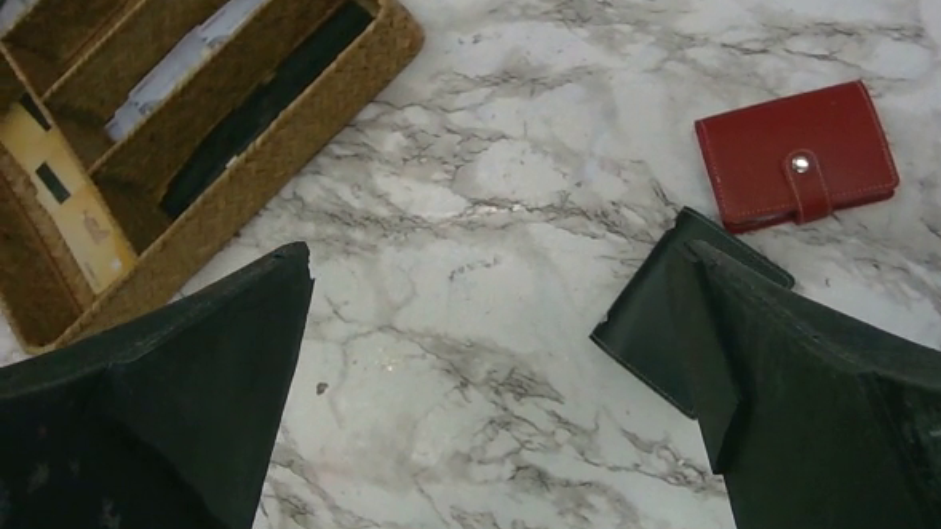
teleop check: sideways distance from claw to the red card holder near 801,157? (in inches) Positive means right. +7.1
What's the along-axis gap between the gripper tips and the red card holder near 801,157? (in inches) 6.7
